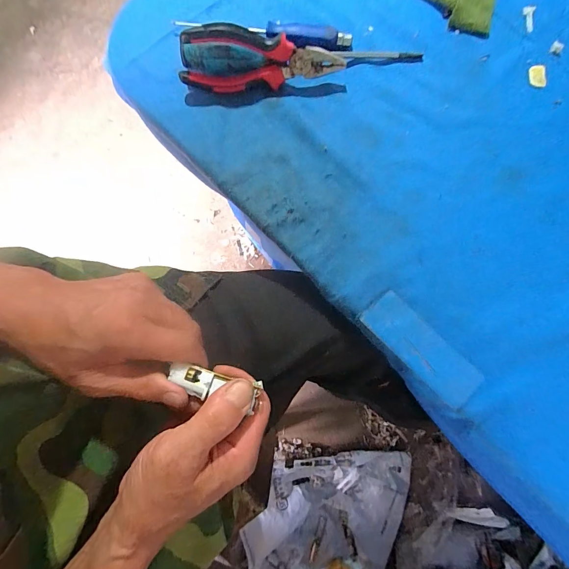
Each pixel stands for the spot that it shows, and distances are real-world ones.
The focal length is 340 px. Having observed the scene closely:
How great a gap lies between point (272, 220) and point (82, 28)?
1308mm

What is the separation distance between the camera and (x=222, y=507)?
1.052 ft

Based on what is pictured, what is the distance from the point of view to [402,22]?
14.84 inches

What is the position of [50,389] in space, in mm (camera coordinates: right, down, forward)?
(-167, 75, 242)

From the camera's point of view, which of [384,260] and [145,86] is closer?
[384,260]

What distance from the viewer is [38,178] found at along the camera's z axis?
107.1 cm

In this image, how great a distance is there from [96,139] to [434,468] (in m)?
1.347

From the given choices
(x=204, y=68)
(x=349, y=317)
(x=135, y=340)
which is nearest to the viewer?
(x=135, y=340)

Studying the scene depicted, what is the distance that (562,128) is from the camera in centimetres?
35.0

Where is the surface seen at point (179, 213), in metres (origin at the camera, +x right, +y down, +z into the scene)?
(-0.318, -0.214, 1.030)

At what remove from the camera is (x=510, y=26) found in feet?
1.228

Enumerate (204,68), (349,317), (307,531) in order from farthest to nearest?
(307,531) → (204,68) → (349,317)

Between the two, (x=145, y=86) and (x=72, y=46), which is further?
(x=72, y=46)

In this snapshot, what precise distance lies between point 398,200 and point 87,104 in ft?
3.740

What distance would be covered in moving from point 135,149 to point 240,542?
44.43 inches

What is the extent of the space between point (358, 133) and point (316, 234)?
121mm

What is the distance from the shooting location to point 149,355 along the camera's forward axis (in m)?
0.231

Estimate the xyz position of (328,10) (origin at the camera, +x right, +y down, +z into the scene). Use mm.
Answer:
(49, -307, 381)

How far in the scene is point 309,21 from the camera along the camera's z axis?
0.369m

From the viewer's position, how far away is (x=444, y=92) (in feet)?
1.187

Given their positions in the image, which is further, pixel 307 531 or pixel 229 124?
pixel 307 531

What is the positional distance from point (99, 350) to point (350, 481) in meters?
0.817

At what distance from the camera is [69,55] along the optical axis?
3.729 ft
